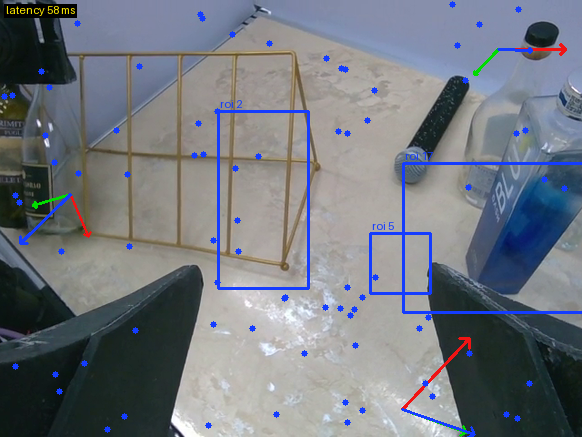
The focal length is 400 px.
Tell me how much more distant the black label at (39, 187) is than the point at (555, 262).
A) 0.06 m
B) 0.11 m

B) 0.11 m

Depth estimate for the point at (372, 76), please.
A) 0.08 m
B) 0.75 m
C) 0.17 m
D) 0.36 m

B) 0.75 m

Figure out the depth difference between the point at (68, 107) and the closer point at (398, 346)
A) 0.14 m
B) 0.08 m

A) 0.14 m

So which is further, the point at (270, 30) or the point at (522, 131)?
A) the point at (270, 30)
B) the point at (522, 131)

A) the point at (270, 30)

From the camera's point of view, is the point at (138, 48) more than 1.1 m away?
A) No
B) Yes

A) No

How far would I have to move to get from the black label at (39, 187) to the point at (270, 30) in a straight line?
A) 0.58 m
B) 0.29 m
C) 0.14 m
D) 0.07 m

A) 0.58 m

